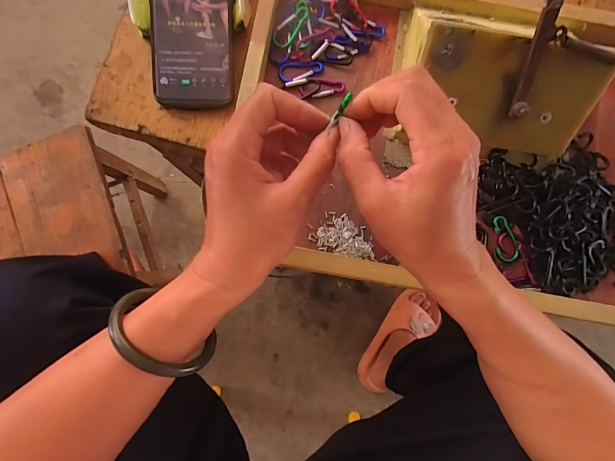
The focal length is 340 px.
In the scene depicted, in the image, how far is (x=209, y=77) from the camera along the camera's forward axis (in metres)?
0.34

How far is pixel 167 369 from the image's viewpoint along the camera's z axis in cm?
22.0

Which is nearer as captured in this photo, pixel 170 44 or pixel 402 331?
pixel 170 44

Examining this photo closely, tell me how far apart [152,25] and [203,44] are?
0.170ft

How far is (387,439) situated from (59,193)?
600 millimetres

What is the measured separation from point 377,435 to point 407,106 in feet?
1.41

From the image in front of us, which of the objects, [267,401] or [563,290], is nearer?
[563,290]

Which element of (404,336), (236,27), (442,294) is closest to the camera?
(442,294)

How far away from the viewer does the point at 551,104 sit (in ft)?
0.96

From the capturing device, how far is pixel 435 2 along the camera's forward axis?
1.139 feet

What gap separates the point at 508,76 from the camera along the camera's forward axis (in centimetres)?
28.3

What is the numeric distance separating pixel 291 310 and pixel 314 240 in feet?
1.71

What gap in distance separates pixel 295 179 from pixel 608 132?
13.91 inches

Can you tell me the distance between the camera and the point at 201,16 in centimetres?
33.8

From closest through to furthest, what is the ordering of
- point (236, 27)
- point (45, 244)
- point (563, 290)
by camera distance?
point (563, 290) < point (236, 27) < point (45, 244)

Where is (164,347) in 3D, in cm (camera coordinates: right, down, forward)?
(-8.8, 7.2, 21.1)

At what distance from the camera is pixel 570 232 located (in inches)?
12.13

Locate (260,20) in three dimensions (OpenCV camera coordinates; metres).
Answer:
(-0.045, -0.199, 0.325)

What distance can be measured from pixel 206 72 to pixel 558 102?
0.32 meters

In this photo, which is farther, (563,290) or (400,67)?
(400,67)

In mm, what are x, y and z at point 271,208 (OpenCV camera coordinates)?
(-20, -12, 197)

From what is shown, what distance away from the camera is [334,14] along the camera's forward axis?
350 mm

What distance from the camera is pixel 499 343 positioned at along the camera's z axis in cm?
22.9
